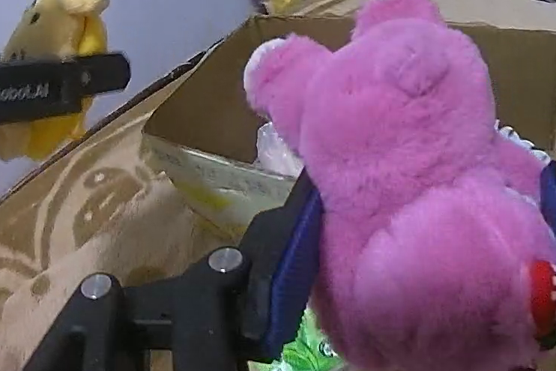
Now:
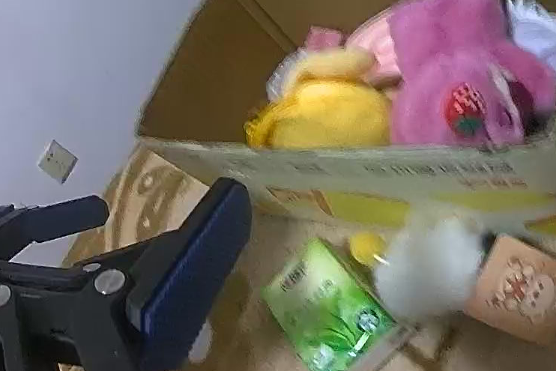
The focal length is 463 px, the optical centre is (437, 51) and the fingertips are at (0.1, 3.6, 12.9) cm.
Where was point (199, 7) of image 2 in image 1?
[223, 40]
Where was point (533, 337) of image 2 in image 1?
out of view
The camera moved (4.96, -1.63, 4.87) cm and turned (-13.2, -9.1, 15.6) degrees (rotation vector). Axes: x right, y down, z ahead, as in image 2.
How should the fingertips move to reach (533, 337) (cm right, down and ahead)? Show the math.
Match in image 1: out of view, so can't triangulate
Depth by eye ≈ 17.9 cm
Right of the camera ≈ 4.4 cm
Down from the camera ≈ 13.1 cm
Offset = (right, down, depth) - fingertips = (4.4, 13.1, 17.9) - (0.1, 3.6, 12.9) = (4.3, 9.5, 5.0) cm
Would closing now pinch that exact spot? no
